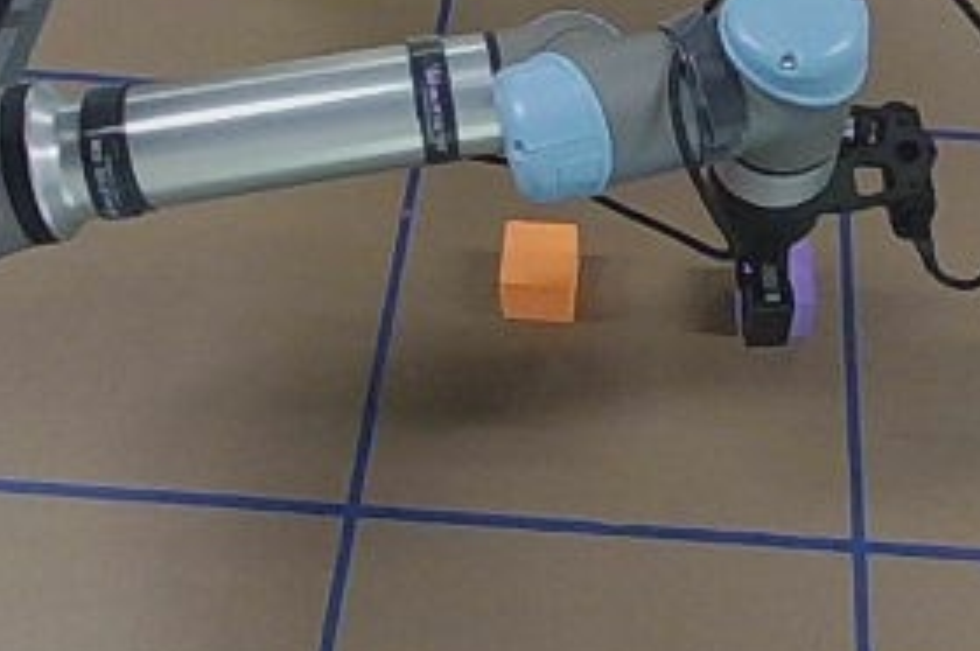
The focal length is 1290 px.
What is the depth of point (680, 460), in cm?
104.6
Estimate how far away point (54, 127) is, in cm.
73.0
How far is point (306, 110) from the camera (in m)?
0.75
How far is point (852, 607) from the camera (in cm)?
97.9
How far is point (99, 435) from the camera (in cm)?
105.7
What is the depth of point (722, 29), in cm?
66.2
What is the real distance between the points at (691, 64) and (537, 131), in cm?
8.5
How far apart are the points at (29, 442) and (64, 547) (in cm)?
9.9
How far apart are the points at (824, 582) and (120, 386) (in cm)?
59.6
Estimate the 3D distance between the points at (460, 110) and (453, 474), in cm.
39.9
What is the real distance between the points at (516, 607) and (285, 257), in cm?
37.3
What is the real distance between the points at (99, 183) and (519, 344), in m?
0.45
